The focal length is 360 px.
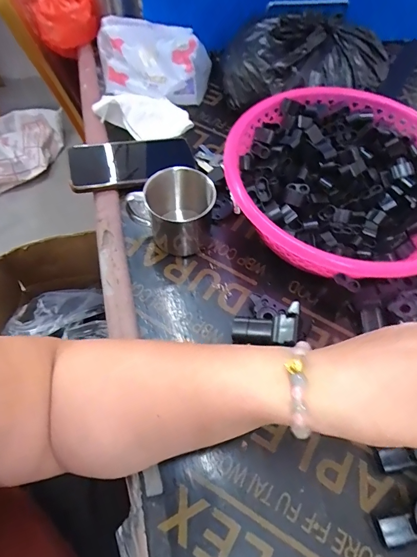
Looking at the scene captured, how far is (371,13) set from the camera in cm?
125.1

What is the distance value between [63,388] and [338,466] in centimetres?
24.6

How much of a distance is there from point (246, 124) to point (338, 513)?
391 millimetres

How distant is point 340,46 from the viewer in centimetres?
49.0

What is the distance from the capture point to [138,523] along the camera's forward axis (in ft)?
0.986

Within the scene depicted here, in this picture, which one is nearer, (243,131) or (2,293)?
(243,131)

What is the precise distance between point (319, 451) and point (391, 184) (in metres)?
0.306

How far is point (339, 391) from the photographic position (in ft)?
0.710

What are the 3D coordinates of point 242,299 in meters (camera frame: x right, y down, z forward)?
(0.038, 0.024, 0.397)

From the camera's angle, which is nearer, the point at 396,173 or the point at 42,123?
the point at 396,173

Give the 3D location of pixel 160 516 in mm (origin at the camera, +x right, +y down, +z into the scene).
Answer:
(-40, 198, 298)

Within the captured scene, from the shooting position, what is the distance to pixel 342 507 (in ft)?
1.001

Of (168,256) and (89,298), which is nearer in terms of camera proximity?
(168,256)

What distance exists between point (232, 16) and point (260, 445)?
0.923 meters

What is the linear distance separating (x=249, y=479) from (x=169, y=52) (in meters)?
0.537

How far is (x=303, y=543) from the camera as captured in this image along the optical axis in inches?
11.48

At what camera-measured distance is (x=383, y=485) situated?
0.314 metres

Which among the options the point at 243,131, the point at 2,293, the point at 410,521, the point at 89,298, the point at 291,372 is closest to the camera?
the point at 291,372

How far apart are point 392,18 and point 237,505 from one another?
64.46 inches

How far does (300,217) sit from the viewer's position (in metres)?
0.399

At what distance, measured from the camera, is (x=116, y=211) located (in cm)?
44.0

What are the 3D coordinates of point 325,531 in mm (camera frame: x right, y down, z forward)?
(97, 209, 296)

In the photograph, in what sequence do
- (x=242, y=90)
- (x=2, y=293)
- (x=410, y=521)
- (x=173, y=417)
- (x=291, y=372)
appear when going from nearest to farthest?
(x=291, y=372)
(x=173, y=417)
(x=410, y=521)
(x=242, y=90)
(x=2, y=293)
